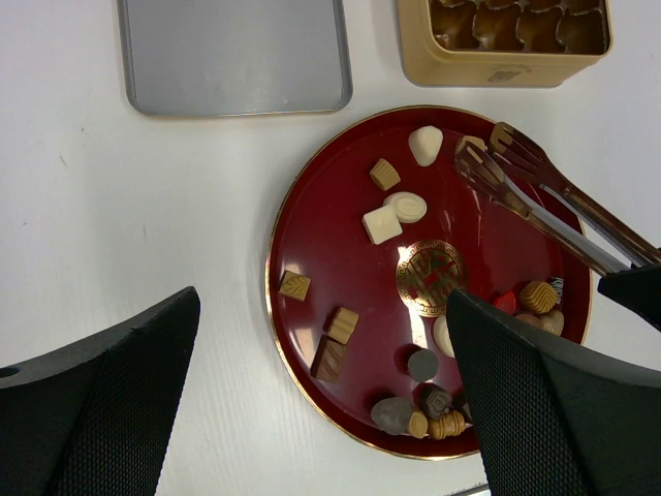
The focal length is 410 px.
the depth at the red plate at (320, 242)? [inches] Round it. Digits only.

14

